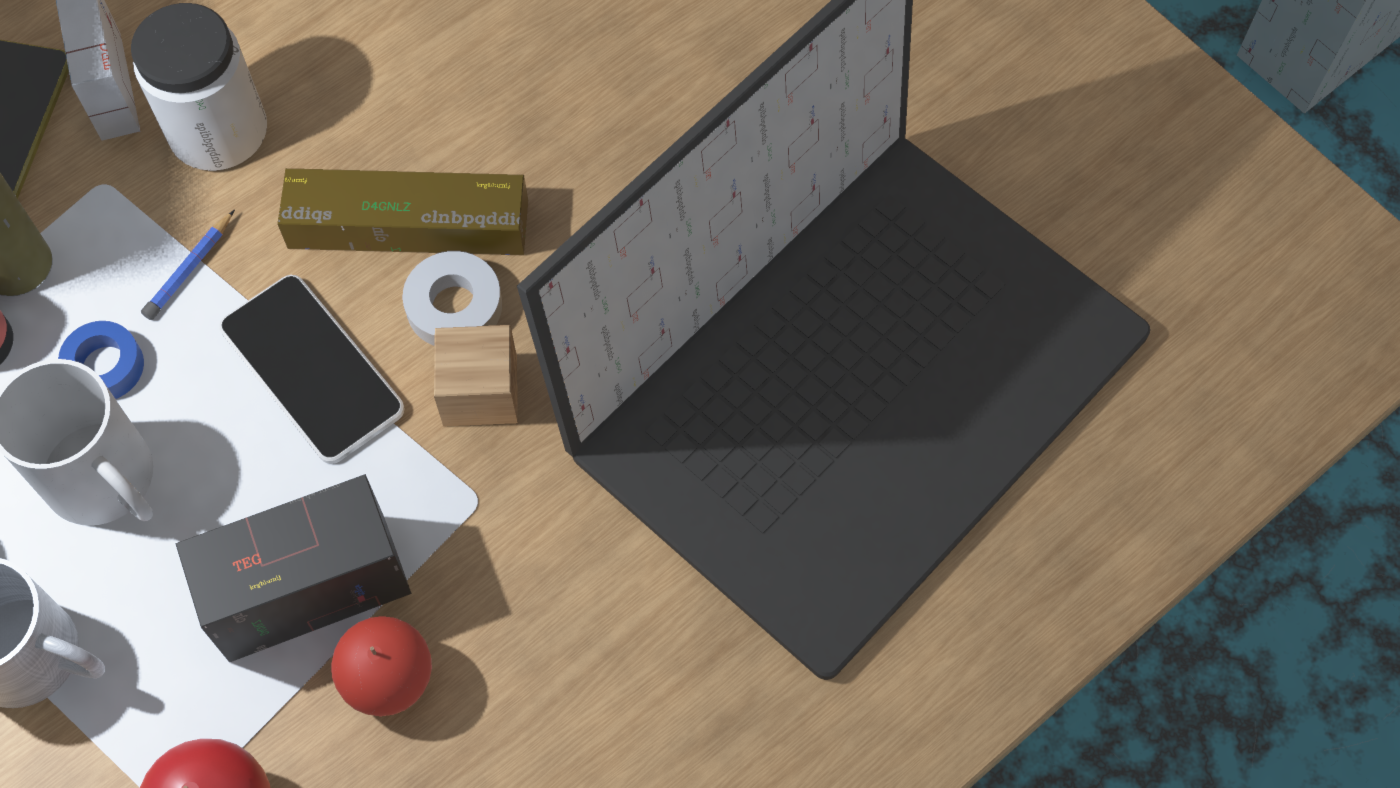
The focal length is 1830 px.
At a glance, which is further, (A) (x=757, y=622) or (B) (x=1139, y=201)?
(B) (x=1139, y=201)

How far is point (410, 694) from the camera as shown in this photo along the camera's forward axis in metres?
1.171

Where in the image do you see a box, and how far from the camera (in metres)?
[292, 569], 1.164 metres

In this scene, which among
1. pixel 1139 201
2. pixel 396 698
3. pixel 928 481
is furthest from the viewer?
pixel 1139 201

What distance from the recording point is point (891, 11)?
1.228m

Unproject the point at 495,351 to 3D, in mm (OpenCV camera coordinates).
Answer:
(-141, -29, 1259)

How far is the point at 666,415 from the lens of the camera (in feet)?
4.209

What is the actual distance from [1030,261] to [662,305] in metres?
0.289

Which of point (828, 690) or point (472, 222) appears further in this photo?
point (472, 222)

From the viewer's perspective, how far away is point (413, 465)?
127.9 cm

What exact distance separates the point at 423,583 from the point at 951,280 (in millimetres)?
436

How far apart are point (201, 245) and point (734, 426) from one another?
0.417 meters

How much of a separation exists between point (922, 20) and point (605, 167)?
0.282 metres

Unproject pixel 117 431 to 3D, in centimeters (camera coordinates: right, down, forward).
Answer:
(-38.3, 2.5, 119.9)

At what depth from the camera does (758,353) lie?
1.304 metres

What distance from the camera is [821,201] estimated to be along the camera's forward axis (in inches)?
52.44

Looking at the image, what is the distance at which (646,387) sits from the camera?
4.242ft

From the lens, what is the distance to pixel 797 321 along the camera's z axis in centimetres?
131.4
